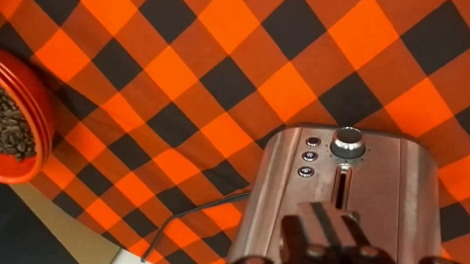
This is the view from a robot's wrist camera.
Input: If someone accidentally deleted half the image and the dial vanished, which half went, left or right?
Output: Right
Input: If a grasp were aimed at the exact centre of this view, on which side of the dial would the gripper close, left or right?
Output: Left
